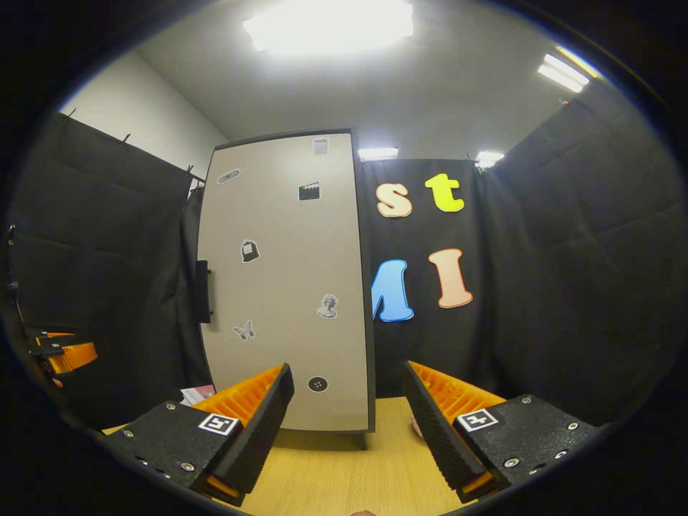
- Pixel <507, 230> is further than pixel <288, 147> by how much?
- 39.8 centimeters
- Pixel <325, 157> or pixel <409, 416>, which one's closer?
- pixel <325, 157>
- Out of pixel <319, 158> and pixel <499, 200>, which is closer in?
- pixel <319, 158>
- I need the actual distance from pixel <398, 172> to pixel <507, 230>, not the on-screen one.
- 69.4 centimeters
